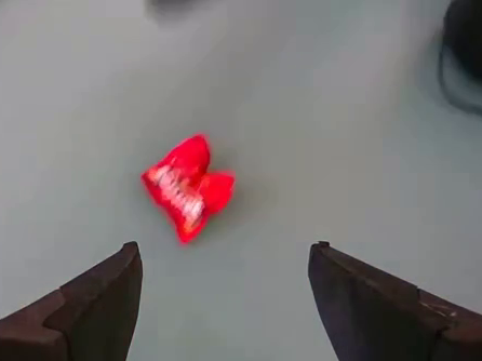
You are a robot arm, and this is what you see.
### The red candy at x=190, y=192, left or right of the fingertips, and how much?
left 14 millimetres

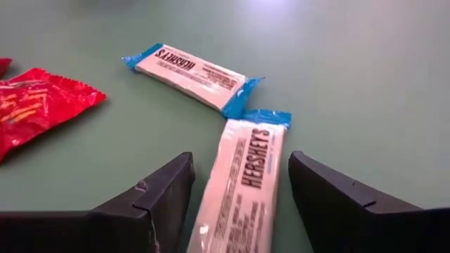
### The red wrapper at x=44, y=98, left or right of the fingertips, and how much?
left 118 millimetres

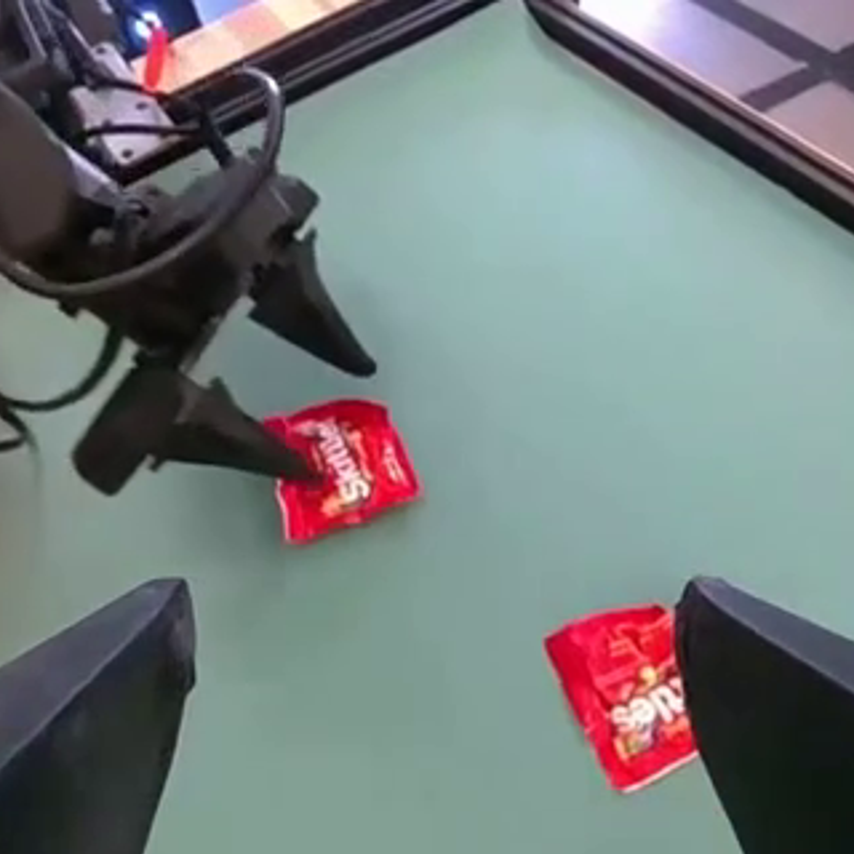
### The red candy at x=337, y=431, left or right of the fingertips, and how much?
left 27 millimetres

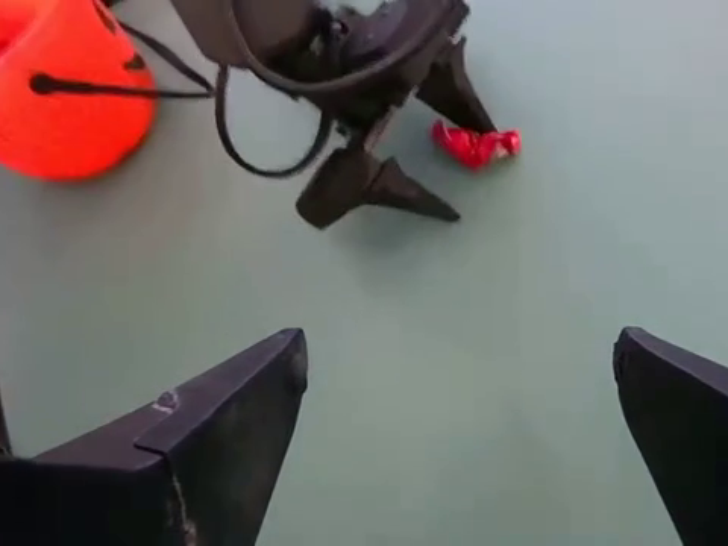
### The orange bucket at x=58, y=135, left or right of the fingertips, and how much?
left 304 millimetres

